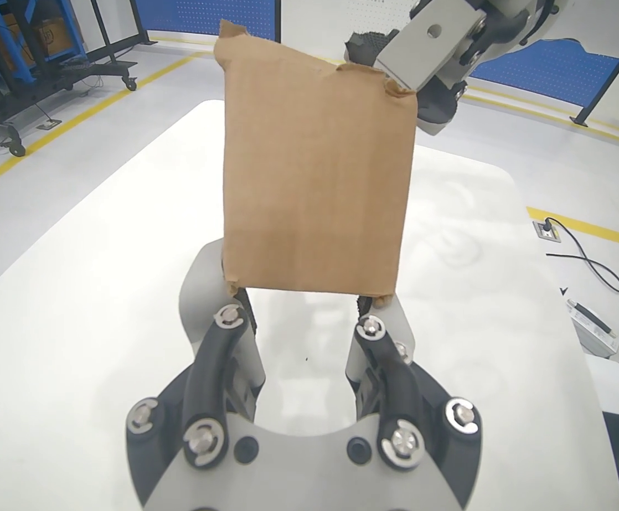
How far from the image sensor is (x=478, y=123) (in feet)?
6.712

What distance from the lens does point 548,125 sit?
217.1 cm

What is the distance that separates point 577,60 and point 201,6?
10.978ft

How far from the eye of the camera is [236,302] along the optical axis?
0.320 ft

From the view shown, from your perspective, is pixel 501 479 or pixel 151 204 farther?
pixel 151 204

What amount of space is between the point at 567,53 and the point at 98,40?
402.7 cm

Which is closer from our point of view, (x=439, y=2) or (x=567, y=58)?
(x=439, y=2)

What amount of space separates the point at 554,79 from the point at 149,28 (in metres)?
3.922

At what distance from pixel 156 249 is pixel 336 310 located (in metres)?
0.202

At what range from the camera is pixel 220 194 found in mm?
347

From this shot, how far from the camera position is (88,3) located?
1999 mm

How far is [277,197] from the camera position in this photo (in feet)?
0.305

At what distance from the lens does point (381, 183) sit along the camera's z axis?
0.312 feet

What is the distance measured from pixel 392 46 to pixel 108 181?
14.87 inches

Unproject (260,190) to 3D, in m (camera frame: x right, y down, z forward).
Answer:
(-0.017, -0.023, 0.093)

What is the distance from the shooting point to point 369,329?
0.089m

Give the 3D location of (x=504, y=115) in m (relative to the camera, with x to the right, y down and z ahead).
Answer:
(1.652, -1.187, 2.195)

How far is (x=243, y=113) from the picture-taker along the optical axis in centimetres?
9.0

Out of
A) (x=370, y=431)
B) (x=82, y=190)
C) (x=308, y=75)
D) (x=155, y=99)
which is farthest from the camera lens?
(x=155, y=99)

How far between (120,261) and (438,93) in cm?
30.7

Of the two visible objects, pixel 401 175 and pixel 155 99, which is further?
pixel 155 99

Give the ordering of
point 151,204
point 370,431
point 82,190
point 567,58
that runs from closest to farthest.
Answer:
point 370,431
point 151,204
point 82,190
point 567,58

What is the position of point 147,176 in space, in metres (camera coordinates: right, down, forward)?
(-0.220, -0.108, 0.354)
